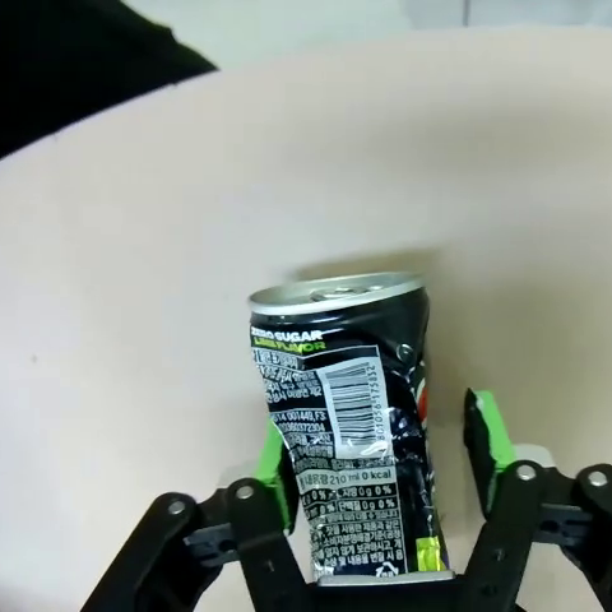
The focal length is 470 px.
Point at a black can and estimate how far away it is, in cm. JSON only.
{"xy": [338, 343], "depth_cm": 11.5}
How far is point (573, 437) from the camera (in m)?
0.160
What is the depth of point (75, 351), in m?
0.176
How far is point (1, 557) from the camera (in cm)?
22.6
